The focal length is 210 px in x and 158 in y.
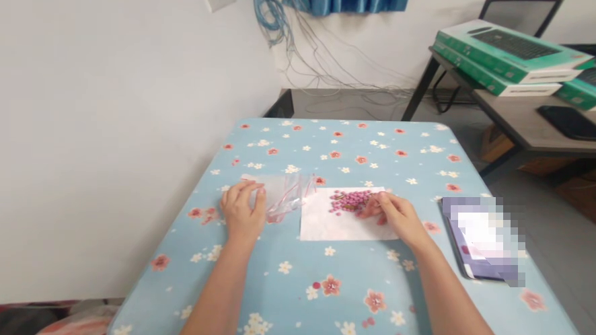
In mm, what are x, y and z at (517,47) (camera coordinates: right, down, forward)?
(636, -461, 530)

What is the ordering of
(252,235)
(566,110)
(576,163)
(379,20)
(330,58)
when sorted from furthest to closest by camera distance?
1. (330,58)
2. (379,20)
3. (576,163)
4. (566,110)
5. (252,235)

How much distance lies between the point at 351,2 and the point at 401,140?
1517 millimetres

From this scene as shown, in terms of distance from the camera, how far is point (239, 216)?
0.360 meters

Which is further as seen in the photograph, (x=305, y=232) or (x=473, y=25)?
(x=473, y=25)

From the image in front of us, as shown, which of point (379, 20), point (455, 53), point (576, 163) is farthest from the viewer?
point (379, 20)

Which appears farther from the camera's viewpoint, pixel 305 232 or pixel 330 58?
pixel 330 58

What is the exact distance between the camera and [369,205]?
368 millimetres

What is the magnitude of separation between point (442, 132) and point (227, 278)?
613mm

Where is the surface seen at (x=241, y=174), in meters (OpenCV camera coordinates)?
(-0.127, 0.017, 0.501)

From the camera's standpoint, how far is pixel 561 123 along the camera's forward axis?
1.414ft

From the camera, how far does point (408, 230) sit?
0.313 meters

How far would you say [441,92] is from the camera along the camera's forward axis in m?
1.667

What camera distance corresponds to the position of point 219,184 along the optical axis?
487 mm

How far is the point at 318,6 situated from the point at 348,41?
0.443 meters

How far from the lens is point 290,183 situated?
1.447 ft

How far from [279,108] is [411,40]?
1.330m

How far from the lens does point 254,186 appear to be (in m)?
0.406

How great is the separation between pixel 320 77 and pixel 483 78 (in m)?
1.563

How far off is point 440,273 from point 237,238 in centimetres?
28.7

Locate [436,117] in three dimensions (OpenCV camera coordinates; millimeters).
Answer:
(1116, -529, 1602)

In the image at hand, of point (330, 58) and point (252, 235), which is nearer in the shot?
point (252, 235)

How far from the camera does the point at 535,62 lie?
47.8 cm
